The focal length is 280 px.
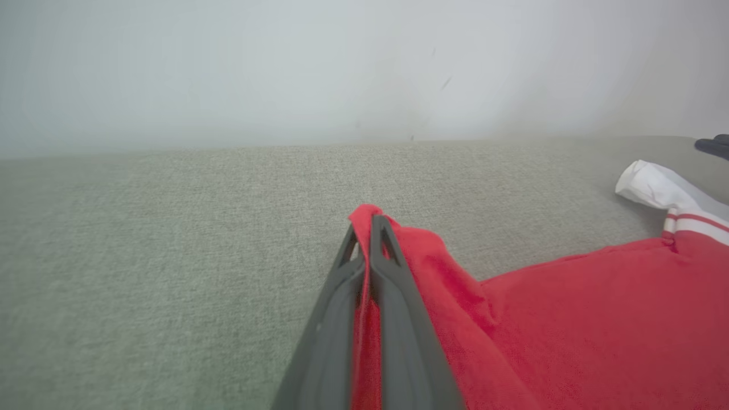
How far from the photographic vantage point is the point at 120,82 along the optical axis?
0.911 feet

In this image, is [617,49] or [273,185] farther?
[617,49]

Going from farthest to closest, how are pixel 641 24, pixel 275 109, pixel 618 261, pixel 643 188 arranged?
pixel 641 24, pixel 275 109, pixel 643 188, pixel 618 261

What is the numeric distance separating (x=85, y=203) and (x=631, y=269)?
35.0 cm

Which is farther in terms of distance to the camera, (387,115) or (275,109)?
(387,115)

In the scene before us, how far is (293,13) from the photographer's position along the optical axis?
0.278 meters

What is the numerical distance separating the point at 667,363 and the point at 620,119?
1.935 ft

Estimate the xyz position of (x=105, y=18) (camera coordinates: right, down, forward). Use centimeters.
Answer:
(-24.4, -18.8, 23.8)

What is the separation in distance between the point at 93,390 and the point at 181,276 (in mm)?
53

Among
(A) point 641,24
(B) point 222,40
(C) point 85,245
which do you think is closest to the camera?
(C) point 85,245

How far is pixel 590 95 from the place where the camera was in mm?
459

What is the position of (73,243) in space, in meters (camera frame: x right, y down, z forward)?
(-0.156, 0.013, 0.139)

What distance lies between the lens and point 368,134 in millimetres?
406

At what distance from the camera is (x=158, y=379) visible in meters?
0.102

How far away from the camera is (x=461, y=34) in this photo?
0.336 metres

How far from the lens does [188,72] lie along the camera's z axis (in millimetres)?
289

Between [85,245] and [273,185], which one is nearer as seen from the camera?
[85,245]

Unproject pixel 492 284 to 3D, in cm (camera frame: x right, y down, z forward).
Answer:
(7.1, 3.7, 15.2)

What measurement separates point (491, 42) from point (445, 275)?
1.188 feet

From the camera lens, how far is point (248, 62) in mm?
299

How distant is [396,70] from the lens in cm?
34.9

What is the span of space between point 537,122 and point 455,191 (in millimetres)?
376
